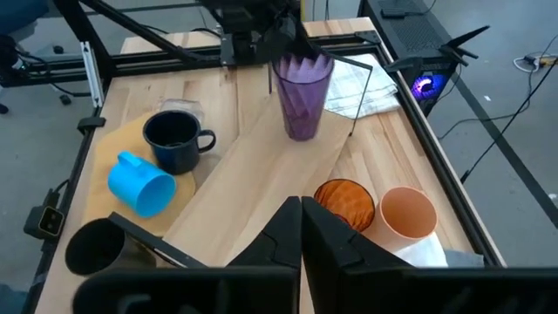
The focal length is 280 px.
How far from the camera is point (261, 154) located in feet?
1.792

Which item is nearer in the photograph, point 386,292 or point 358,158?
point 386,292

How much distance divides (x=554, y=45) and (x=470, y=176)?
1620 millimetres

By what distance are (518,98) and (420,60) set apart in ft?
5.706

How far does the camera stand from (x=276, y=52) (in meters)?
0.351

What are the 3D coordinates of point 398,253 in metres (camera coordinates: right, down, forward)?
(0.203, 0.156, 0.466)

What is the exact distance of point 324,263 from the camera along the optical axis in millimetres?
77

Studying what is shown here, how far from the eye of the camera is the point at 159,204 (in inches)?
20.43

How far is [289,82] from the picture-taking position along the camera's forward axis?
39.4 cm

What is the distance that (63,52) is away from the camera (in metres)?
2.156

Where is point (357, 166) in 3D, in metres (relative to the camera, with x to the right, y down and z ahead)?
(0.168, 0.014, 0.578)

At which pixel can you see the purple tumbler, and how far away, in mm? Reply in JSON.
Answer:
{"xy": [302, 92], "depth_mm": 407}

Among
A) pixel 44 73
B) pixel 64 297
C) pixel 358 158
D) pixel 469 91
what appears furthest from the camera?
pixel 469 91

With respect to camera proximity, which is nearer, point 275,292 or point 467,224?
point 275,292

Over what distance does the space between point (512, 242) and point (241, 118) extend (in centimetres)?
146.7

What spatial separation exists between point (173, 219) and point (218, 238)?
0.112 metres

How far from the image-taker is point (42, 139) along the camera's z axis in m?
1.702

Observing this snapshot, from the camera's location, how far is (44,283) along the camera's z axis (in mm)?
462
